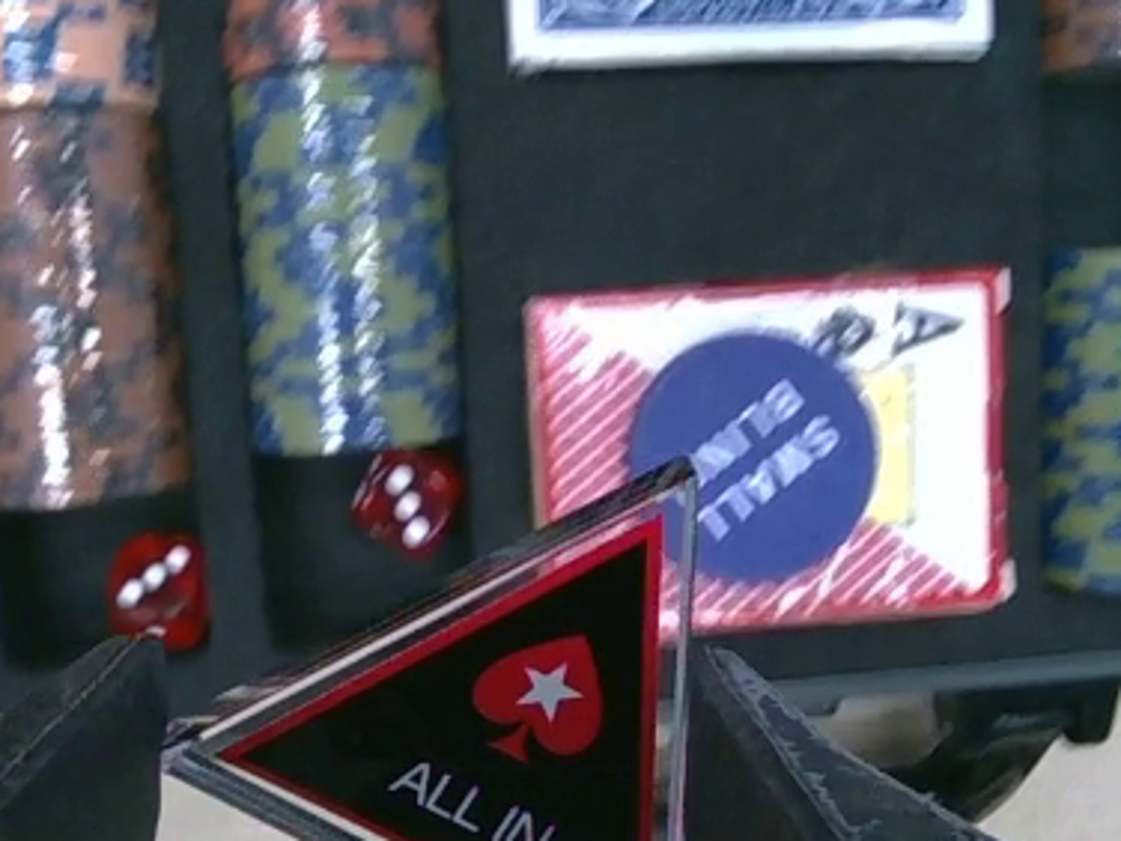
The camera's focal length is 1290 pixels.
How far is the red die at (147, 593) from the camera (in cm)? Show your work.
Real span ≈ 1.8 cm
Edges: (108, 593), (204, 593)
Apparent span = 204 - 108 = 96 px
Depth = focal length · real span / apparent span = 1290 · 1.8 / 96 = 24.2 cm
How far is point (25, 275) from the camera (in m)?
0.221
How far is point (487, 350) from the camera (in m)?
0.244
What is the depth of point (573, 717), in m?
0.145
